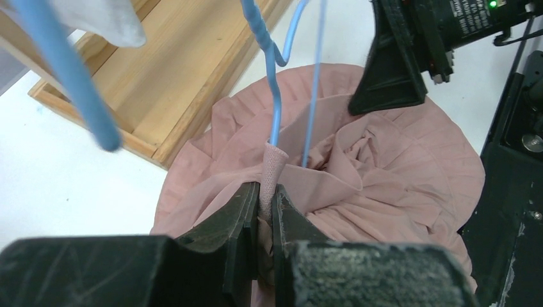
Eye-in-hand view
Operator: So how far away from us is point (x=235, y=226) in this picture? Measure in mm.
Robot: Approximately 85 mm.
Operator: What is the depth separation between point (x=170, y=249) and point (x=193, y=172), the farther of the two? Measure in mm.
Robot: Approximately 344 mm.
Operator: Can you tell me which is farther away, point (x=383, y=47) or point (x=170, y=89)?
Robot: Point (x=170, y=89).
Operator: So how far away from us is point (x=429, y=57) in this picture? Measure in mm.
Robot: Approximately 247 mm.
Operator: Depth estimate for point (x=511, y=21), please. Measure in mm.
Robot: Approximately 210 mm.
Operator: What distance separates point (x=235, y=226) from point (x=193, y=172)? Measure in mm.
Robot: Approximately 308 mm.
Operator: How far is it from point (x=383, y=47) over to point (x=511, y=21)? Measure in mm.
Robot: Approximately 91 mm.
